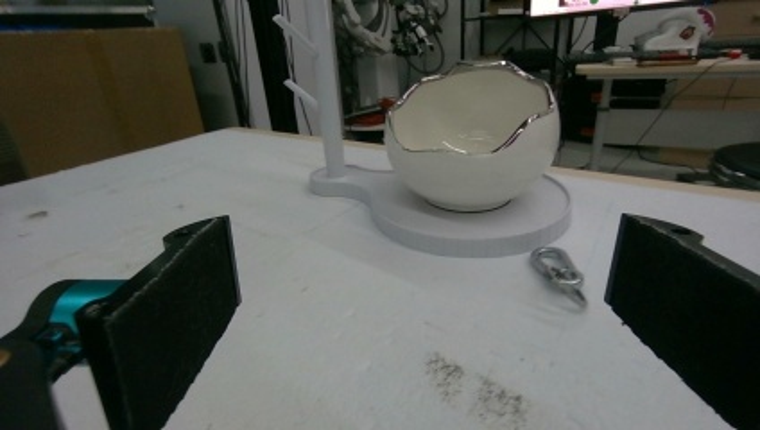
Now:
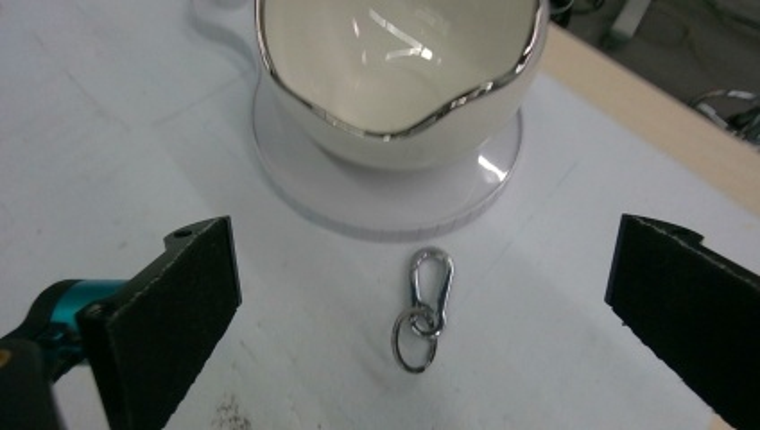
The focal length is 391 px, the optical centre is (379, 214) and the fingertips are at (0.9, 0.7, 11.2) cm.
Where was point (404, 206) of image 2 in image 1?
[508, 225]
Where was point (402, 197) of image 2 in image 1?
[504, 222]
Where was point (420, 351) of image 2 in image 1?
[570, 303]
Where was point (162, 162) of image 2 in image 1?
[317, 248]
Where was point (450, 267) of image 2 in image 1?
[564, 252]
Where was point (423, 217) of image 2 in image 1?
[525, 228]
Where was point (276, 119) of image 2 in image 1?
[392, 204]
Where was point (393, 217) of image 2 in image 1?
[503, 232]
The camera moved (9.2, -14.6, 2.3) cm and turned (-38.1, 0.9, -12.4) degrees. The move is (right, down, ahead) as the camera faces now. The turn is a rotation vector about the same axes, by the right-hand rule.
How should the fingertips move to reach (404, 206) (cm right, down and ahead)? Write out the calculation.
In image 1: (508, 225)
Lens distortion: small
With the camera's turn undone = (508, 225) rotated by (38.1, -0.9, 12.4) degrees = (553, -34)
Parallax in y = -34 − 206 = -240 px
Pixels from centre = -34 − 214 = -248 px
Depth = (focal length × move down − pixels from centre × move ahead) / parallax = (391 × (-14.6) − (-248) × 2.3) / (-240) = (-5708.6 − (-570.4)) / (-240) = -5138.2 / (-240) = 21.4 cm
Right of the camera = (x − centre x) × depth / focal length = (404 − 379) × 21.4 / 391 = 1.4 cm
Down from the camera = (y − centre y) × depth / focal length = (206 − 214) × 21.4 / 391 = -0.4 cm
Offset = (right, down, depth) − fingertips = (1.4, -0.4, 21.4) − (0.9, 0.7, 11.2) = (0.5, -1.1, 10.2) cm
If I closed now, would that point be between the fingertips? no
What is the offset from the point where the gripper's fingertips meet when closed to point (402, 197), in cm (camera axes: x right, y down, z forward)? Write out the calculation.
In image 1: (504, 222)
Lens distortion: small
With the camera's turn undone = (504, 222) rotated by (38.1, -0.9, 12.4) degrees = (551, -39)
Parallax in y = -39 − 197 = -236 px
Pixels from centre = -39 − 214 = -253 px
Depth = (focal length × move down − pixels from centre × move ahead) / parallax = (391 × (-14.6) − (-253) × 2.3) / (-236) = (-5708.6 − (-581.9)) / (-236) = -5126.7 / (-236) = 21.7 cm
Right of the camera = (x − centre x) × depth / focal length = (402 − 379) × 21.7 / 391 = 1.3 cm
Down from the camera = (y − centre y) × depth / focal length = (197 − 214) × 21.7 / 391 = -0.9 cm
Offset = (right, down, depth) − fingertips = (1.3, -0.9, 21.7) − (0.9, 0.7, 11.2) = (0.4, -1.6, 10.5) cm
If I closed now, would that point be between the fingertips? no
